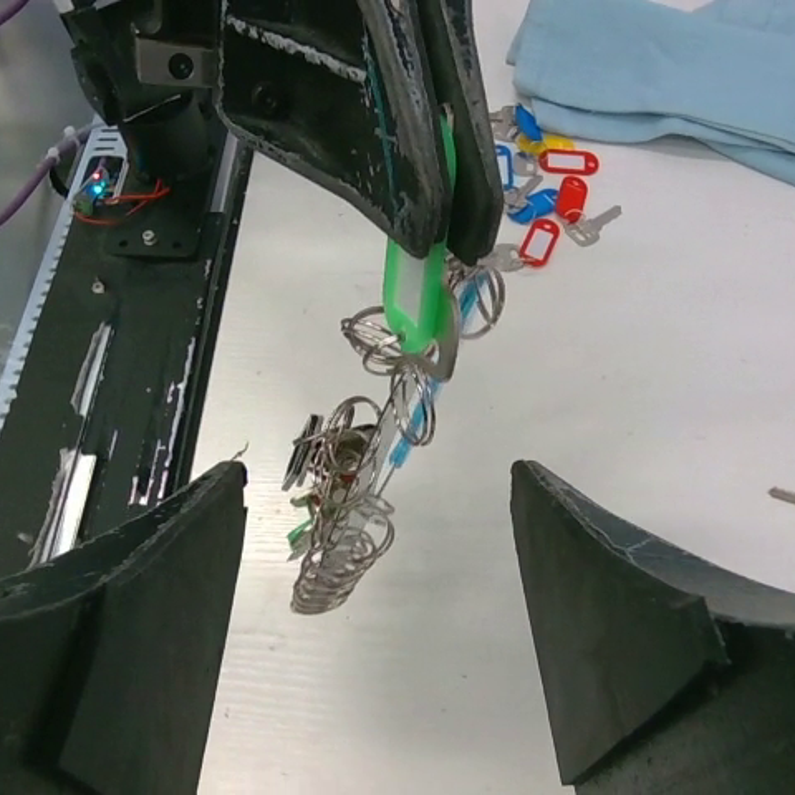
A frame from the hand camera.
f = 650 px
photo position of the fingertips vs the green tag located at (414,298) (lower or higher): Lower.
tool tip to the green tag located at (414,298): 1.7in.
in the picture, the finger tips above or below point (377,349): Below.
